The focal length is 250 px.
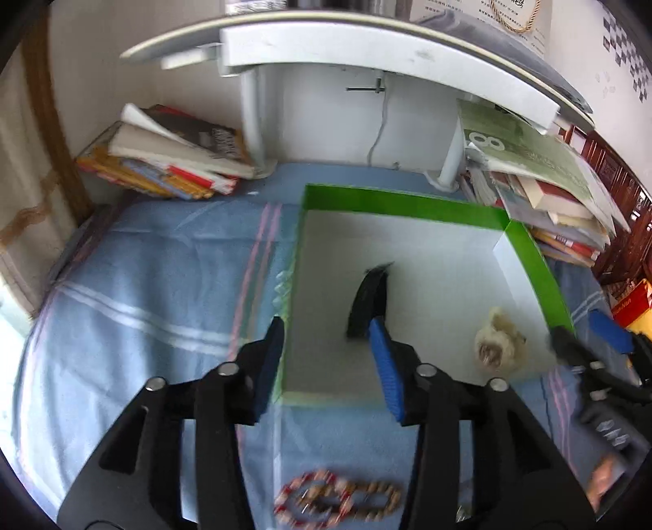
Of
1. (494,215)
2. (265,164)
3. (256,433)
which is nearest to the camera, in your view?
(256,433)

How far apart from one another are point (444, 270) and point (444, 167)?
227 mm

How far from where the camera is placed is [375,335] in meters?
0.106

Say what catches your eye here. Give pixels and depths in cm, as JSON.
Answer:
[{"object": "black watch strap", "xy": [367, 302], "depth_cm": 21.7}, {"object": "green box", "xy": [399, 204], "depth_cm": 25.9}, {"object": "white stand", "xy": [367, 45], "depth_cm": 10.2}]

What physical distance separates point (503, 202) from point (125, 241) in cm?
52.3

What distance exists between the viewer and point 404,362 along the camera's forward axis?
0.081 m

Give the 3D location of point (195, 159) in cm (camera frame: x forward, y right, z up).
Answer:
(28.5, -17.5, 13.3)

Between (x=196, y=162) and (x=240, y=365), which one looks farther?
(x=196, y=162)

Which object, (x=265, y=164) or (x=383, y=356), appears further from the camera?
(x=265, y=164)

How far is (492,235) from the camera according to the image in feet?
0.929

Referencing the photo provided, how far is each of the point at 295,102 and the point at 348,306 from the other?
350mm

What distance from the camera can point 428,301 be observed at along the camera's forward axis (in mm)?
249

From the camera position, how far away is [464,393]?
0.066 metres

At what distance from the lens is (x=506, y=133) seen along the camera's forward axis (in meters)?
0.217

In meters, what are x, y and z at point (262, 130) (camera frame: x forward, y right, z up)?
(0.352, -0.100, 0.204)

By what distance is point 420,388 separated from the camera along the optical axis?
0.069m

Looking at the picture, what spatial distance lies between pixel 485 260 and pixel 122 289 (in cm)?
46.7

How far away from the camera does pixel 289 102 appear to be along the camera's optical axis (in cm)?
37.1
